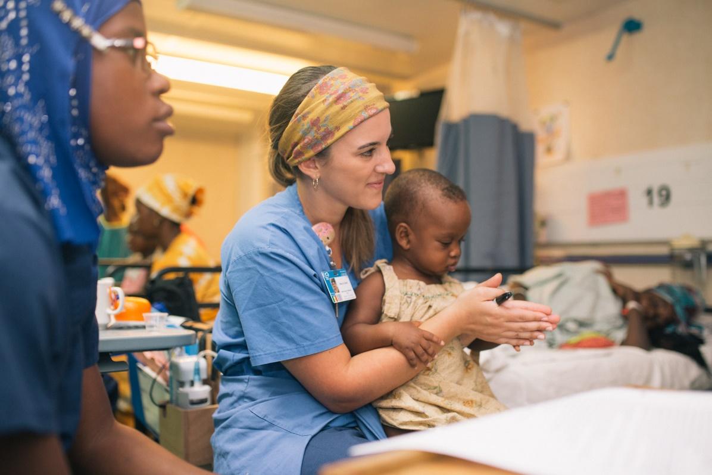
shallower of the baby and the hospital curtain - The baby
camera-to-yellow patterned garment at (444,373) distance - 5.7 feet
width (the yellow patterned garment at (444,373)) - 0.8 feet
